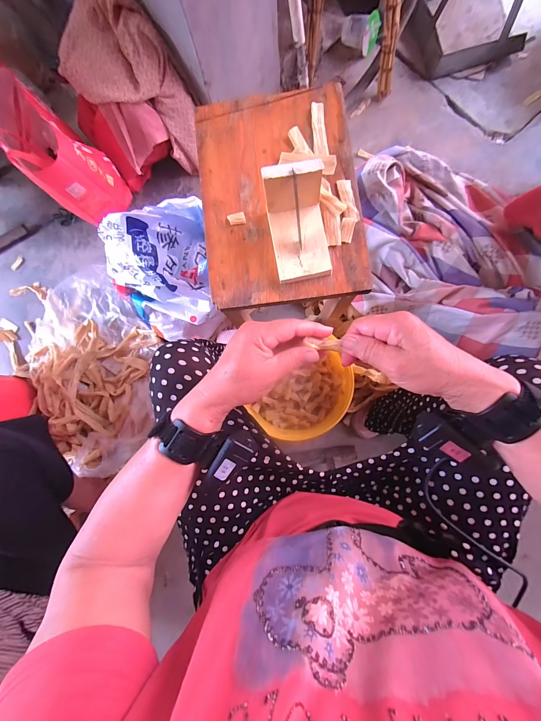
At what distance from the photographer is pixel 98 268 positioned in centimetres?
79.1

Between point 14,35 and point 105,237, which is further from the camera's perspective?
point 14,35

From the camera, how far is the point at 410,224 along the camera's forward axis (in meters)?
0.65

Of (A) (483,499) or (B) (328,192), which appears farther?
(B) (328,192)

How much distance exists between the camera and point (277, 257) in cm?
39.3

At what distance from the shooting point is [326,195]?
402 mm

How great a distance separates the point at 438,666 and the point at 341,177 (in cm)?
51.7

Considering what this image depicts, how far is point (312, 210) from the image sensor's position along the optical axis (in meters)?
0.39

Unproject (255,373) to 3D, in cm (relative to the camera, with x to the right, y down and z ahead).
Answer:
(-1.4, 1.2, 25.7)

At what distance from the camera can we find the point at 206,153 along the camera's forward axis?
42.8 centimetres

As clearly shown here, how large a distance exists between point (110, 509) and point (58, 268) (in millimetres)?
922

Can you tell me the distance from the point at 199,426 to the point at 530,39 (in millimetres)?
1431

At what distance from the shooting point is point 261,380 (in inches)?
10.29

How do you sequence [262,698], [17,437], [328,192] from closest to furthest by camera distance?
[262,698] → [328,192] → [17,437]

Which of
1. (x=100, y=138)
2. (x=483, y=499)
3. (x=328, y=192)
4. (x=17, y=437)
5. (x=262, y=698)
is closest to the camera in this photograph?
(x=262, y=698)

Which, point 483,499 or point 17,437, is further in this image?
point 17,437

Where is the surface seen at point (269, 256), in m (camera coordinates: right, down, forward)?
(-0.002, -0.155, 0.408)

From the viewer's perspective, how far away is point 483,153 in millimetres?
815

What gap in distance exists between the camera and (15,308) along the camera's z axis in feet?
2.85

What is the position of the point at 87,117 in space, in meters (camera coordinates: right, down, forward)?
(-0.503, -0.669, 0.751)

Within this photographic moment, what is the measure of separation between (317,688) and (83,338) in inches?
34.60

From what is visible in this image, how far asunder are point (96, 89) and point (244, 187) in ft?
1.91

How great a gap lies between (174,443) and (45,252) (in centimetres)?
98.9
